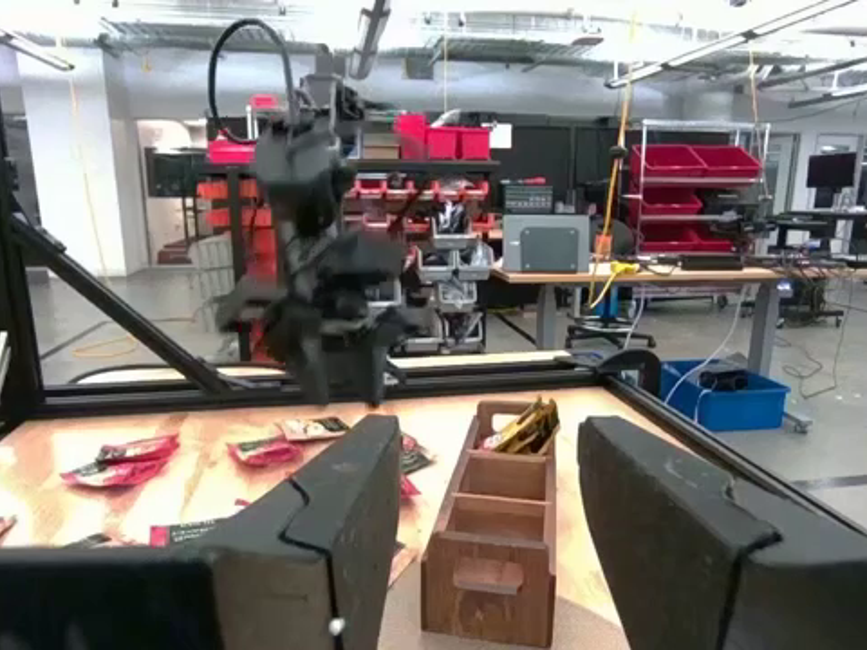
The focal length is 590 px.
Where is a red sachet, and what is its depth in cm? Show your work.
Position in the image: (102, 475)
Opposite edges: (62, 477), (159, 472)
Apparent size = sqrt((159 - 62)**2 + (477 - 472)**2) = 97 px
Physical size ~ 8.5 cm
Depth = focal length * physical size / apparent size = 590 * 8.5 / 97 = 51.7 cm
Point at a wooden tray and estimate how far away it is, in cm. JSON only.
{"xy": [488, 560], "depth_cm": 34.6}
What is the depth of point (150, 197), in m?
5.015
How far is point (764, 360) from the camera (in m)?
3.079
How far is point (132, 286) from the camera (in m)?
4.789
